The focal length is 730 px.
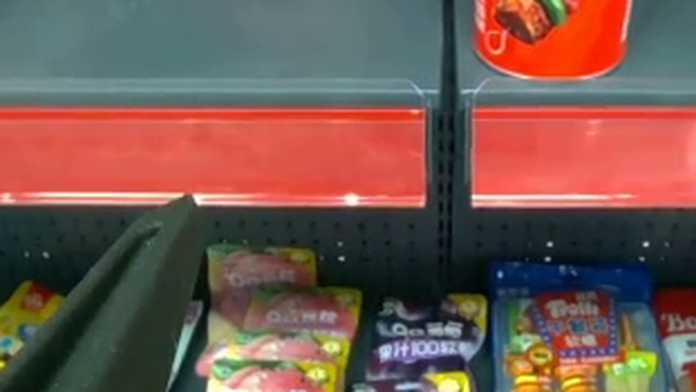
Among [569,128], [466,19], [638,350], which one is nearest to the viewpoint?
[569,128]

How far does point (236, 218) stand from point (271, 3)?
38.9 centimetres

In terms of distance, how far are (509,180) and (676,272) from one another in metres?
0.518

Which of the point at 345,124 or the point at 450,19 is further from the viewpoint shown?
the point at 450,19

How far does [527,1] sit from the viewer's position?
28.0cm

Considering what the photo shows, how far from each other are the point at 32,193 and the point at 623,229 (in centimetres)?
55.1

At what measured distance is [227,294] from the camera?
0.768 meters

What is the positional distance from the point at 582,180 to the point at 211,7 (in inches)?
7.95

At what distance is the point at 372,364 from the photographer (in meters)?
0.673

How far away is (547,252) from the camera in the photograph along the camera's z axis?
0.713 m

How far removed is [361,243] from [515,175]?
1.500ft

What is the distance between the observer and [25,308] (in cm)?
77.7

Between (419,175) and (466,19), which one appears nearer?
(419,175)

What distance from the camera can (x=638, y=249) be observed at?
0.704 m

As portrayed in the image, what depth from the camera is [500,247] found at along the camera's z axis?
2.355 ft

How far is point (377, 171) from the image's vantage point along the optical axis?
0.961 feet

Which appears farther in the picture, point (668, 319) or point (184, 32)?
point (668, 319)

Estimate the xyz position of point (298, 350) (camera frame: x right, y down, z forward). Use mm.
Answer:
(-42, 144, 670)

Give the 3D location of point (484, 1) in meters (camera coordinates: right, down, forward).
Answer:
(0.057, -0.079, 0.301)

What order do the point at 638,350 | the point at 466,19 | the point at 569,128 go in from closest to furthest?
the point at 569,128 → the point at 466,19 → the point at 638,350

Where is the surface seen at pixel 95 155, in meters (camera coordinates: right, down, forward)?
(-0.101, -0.015, 0.312)

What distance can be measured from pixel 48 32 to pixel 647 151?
27.4 centimetres

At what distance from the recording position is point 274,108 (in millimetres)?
295
